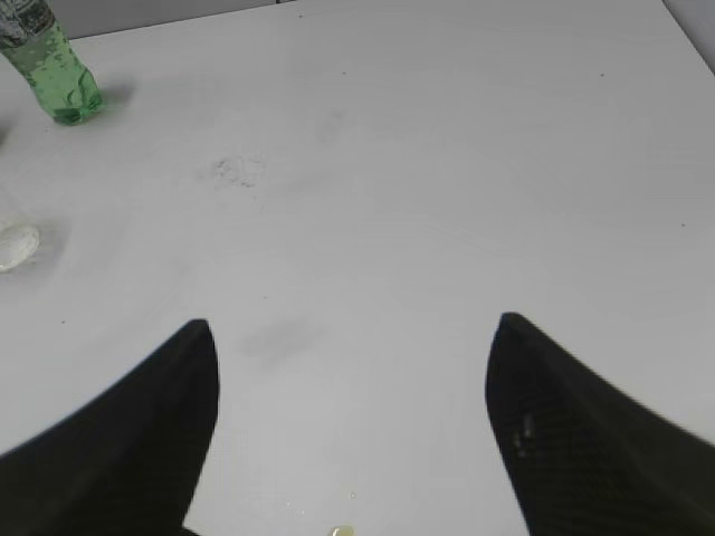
Which is further off, the point at [574, 481] or the point at [251, 411]?
Answer: point at [251, 411]
camera to the point at [305, 50] distance pls
Answer in centimeters. Just the number.
Answer: 58.7
Tell me the depth offset from the point at [526, 342] to the point at [228, 307]. Answer in centimeters. Just the number.
Answer: 29.5
So how far away from us is the point at [331, 450] in this picture in centimeters? Just the number.
Answer: 32.9
